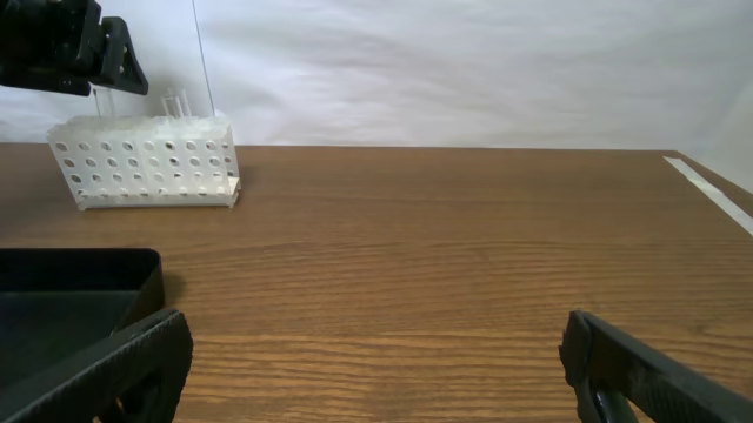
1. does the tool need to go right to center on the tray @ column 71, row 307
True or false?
false
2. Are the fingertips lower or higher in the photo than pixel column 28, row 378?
higher
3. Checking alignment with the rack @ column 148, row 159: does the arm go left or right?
left
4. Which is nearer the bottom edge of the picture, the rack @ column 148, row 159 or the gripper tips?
the gripper tips
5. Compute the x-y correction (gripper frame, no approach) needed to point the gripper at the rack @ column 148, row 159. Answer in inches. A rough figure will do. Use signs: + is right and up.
(-10, -3)
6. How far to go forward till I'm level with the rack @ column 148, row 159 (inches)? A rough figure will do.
12
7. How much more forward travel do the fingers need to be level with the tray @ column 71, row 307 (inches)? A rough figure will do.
7
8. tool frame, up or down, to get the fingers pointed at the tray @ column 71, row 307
down
